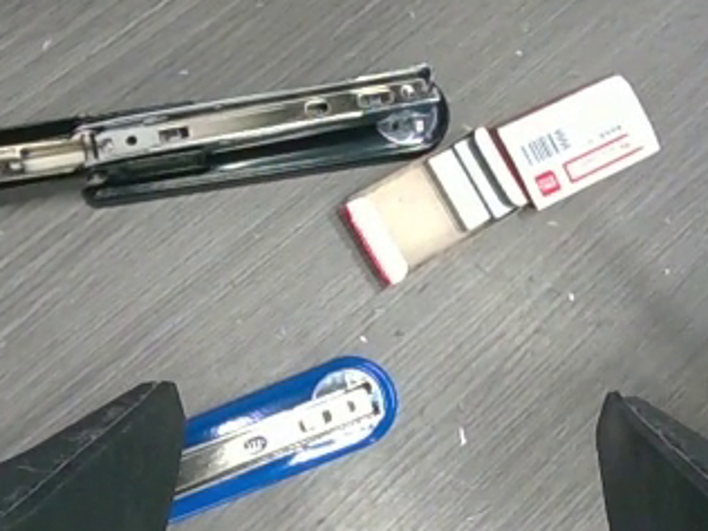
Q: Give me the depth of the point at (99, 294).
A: 344 mm.
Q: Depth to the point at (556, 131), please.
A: 381 mm.
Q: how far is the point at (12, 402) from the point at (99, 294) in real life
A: 51 mm.
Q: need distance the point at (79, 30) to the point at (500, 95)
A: 179 mm.
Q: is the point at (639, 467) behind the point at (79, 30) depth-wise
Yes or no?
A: No.
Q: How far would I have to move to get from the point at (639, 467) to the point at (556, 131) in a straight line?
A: 278 mm.
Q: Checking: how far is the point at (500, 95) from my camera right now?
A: 392 mm.
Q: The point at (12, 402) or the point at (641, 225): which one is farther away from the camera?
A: The point at (641, 225).
